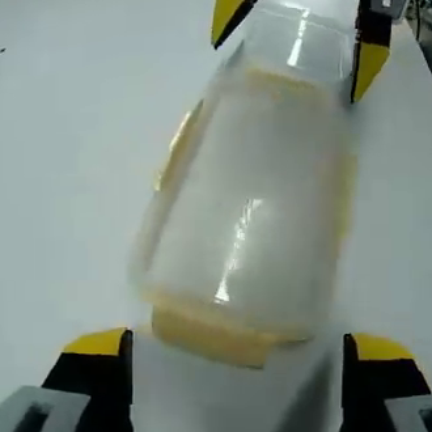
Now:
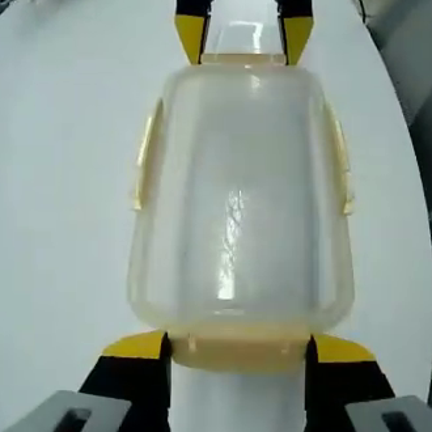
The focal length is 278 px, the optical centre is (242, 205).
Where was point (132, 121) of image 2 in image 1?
[149, 66]
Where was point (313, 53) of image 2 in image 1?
hidden
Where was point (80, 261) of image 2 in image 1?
[35, 202]
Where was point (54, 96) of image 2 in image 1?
[75, 33]
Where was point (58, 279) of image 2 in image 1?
[4, 218]
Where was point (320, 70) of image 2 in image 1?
hidden
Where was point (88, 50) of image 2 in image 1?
[125, 1]
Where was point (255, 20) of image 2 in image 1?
[306, 13]
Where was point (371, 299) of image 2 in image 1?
[396, 336]
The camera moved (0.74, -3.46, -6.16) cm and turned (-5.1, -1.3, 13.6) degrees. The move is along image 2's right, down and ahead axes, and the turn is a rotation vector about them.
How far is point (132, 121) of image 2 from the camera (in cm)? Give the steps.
Match in image 1: (149, 66)
Lens distortion: too large to triangulate
Depth by eye ≈ 28.6 cm
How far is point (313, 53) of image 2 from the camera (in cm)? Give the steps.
Match in image 1: hidden, so can't triangulate
Depth by eye ≈ 31.6 cm
